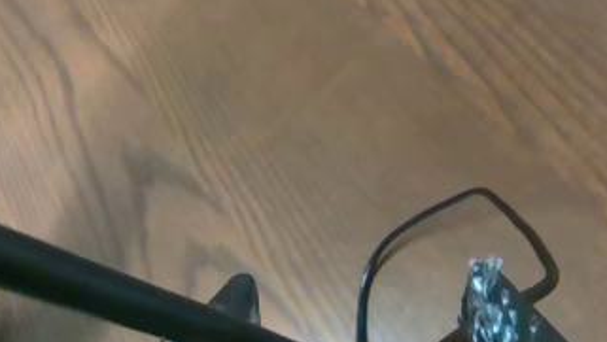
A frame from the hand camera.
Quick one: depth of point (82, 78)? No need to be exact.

Approximately 0.56m

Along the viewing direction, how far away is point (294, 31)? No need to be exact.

Approximately 0.49m

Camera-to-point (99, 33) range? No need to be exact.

Approximately 0.58m

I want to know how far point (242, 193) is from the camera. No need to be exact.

Approximately 0.45m

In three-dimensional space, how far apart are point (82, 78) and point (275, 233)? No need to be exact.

Approximately 0.26m

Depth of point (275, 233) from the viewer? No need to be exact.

Approximately 0.43m

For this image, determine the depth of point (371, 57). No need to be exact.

Approximately 0.45m

